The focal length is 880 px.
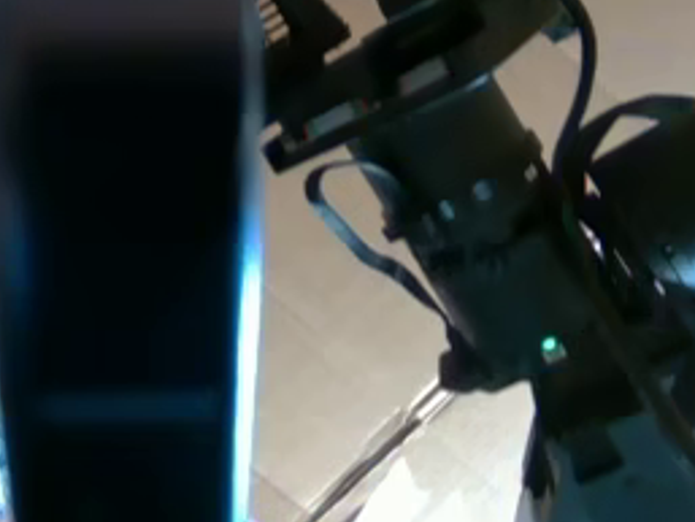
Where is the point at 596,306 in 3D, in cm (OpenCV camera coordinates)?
(8.2, 1.5, 32.7)

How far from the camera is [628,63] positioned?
3.074 ft

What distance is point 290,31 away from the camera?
1.125ft

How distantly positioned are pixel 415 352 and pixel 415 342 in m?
0.01

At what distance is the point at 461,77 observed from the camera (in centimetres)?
28.2

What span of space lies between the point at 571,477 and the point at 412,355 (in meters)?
0.66

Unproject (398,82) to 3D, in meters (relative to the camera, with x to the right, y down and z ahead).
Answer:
(0.016, -0.058, 0.295)

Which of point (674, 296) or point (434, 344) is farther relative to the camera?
point (434, 344)

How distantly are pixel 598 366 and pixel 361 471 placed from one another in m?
0.73

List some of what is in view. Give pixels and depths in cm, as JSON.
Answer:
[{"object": "dark bar", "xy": [123, 266], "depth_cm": 4.6}]

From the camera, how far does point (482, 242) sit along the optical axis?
0.32 meters

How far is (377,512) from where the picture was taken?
1.04 metres

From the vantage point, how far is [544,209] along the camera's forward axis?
32.2 cm

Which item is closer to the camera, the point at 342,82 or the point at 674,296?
the point at 342,82

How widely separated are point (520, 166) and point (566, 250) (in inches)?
1.30

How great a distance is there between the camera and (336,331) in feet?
3.25

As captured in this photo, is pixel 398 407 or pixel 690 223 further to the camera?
pixel 398 407

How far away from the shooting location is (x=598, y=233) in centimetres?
33.2
